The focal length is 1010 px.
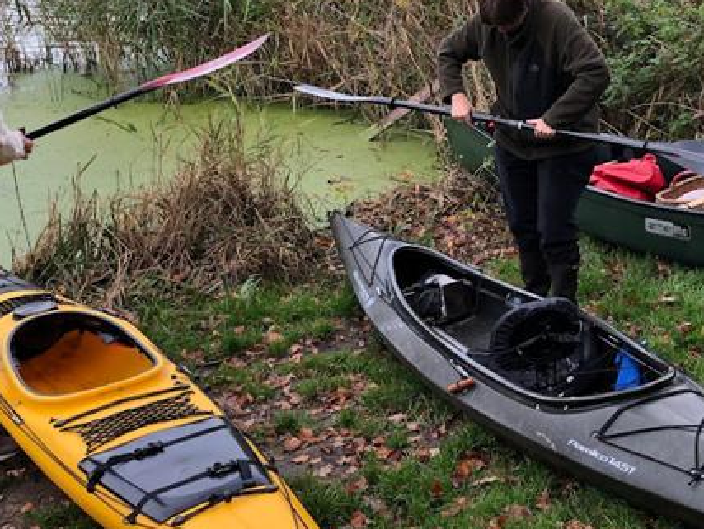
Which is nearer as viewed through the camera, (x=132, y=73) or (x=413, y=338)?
(x=413, y=338)

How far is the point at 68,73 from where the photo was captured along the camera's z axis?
376 inches

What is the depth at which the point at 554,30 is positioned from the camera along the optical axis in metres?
4.15

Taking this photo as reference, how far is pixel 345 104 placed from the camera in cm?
841

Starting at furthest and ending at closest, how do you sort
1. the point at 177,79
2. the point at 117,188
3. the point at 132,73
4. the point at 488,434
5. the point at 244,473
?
the point at 132,73, the point at 117,188, the point at 177,79, the point at 488,434, the point at 244,473

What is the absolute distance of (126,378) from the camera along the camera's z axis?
423 cm

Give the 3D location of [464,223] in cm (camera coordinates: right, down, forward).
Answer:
(71, -26, 632)

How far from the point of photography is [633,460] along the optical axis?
3469 mm

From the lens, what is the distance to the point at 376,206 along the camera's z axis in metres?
6.65

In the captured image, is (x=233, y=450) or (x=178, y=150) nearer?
(x=233, y=450)

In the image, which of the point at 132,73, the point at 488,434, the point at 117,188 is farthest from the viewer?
the point at 132,73

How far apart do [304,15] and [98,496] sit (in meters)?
5.55

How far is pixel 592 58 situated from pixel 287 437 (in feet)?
6.73

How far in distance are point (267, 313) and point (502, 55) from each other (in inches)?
76.0

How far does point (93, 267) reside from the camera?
5682 millimetres

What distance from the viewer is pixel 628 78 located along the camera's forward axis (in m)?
6.67

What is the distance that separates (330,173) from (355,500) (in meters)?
3.73

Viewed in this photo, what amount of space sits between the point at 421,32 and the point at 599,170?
2.42 meters

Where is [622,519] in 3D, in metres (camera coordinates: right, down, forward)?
(0.95, 0.89, 3.56)

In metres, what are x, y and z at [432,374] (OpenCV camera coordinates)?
(0.34, 0.46, 4.28)

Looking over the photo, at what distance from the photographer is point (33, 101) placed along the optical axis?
29.5 feet

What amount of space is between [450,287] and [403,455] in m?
0.94

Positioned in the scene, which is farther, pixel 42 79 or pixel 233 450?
pixel 42 79
